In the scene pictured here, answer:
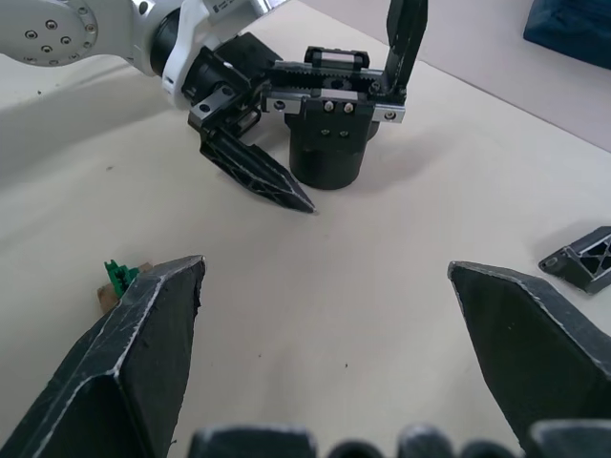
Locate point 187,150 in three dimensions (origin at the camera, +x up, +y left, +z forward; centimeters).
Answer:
(4.9, 8.0, 24.6)

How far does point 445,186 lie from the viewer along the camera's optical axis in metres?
0.241

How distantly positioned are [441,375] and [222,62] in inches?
7.68

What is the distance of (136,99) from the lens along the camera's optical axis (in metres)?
0.275

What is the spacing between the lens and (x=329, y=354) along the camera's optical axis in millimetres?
169

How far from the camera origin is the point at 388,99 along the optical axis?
200 millimetres

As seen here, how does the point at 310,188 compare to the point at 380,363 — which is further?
the point at 310,188

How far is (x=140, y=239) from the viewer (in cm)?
20.1

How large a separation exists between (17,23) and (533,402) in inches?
10.59

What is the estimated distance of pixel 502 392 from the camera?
8.1cm

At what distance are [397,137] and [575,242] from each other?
125 millimetres

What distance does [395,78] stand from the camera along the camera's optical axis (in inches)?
7.55

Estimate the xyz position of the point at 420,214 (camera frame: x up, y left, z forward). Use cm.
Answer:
(0.6, -6.6, 22.6)

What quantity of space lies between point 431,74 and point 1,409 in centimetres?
35.1

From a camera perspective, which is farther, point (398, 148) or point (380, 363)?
point (398, 148)

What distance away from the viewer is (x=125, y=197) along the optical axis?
0.218 metres

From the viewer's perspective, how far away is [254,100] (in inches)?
8.57

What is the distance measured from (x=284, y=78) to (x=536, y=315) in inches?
6.98

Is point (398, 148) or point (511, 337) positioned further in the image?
point (398, 148)

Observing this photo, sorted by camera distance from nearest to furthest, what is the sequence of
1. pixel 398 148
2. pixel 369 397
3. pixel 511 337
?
pixel 511 337 → pixel 369 397 → pixel 398 148

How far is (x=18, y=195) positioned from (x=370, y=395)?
219 millimetres

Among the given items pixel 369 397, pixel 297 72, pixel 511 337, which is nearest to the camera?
pixel 511 337

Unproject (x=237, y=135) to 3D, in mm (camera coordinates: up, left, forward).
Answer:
(53, 43, 227)
